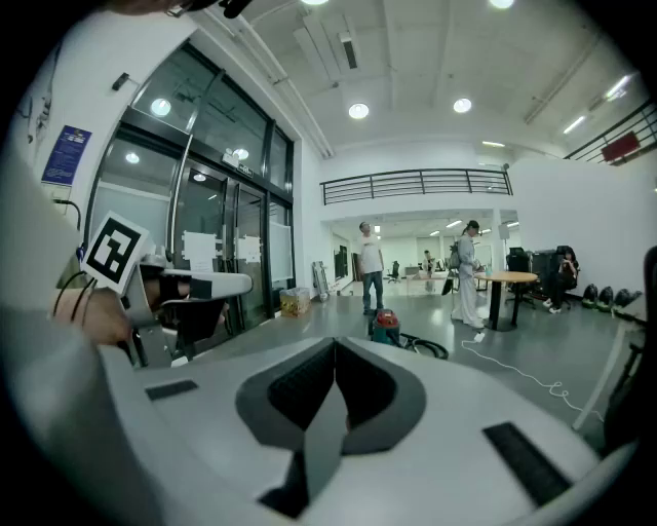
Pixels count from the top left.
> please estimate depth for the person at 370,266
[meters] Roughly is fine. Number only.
3.1
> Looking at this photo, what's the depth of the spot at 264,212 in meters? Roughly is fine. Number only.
2.8
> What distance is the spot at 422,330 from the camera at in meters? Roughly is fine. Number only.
2.0
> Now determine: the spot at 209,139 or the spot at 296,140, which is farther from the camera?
spot at 296,140
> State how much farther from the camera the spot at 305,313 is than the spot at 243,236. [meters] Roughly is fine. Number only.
0.9
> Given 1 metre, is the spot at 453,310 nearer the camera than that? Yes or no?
No
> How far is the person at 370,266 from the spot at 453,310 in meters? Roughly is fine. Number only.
1.7
